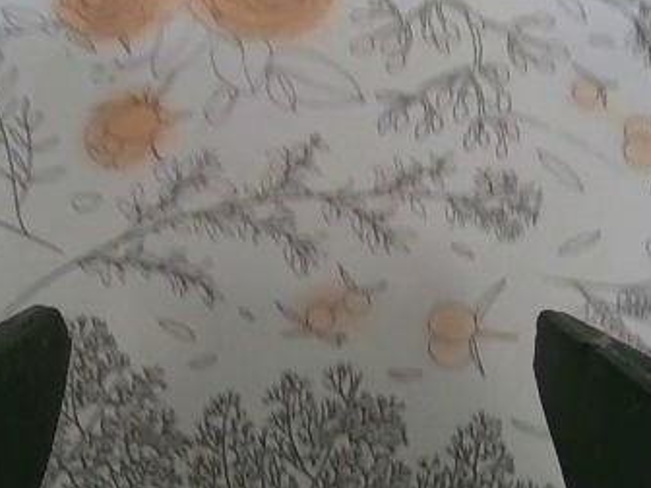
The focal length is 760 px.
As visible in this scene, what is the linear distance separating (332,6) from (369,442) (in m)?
0.111

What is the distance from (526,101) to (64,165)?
0.384 ft

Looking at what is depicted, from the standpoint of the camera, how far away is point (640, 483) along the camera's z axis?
0.104 metres

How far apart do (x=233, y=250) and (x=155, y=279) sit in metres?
0.020

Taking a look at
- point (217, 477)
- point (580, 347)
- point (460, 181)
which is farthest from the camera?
point (460, 181)

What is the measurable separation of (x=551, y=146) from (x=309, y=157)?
6.1 centimetres

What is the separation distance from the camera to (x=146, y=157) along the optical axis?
186 mm

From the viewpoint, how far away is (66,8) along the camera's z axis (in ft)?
0.644

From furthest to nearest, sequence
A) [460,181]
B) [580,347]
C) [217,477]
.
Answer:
[460,181], [217,477], [580,347]

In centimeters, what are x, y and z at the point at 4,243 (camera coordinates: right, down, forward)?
(-7.7, 0.0, 17.9)

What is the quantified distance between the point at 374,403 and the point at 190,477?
1.73 inches

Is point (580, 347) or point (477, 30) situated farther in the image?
point (477, 30)

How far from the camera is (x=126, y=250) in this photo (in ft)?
0.590

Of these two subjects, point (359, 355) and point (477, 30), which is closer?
point (359, 355)

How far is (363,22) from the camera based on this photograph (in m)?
0.198

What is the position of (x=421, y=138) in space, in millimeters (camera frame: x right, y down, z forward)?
(24, -26, 190)

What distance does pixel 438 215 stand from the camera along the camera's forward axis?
0.185m

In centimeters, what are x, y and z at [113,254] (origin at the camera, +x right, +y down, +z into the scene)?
(-5.1, 0.2, 17.9)

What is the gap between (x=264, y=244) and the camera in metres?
0.182

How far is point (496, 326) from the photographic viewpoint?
0.179m

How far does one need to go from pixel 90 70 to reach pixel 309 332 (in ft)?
0.288

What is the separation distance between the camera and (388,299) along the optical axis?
0.588 feet

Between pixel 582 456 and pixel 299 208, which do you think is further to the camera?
pixel 299 208
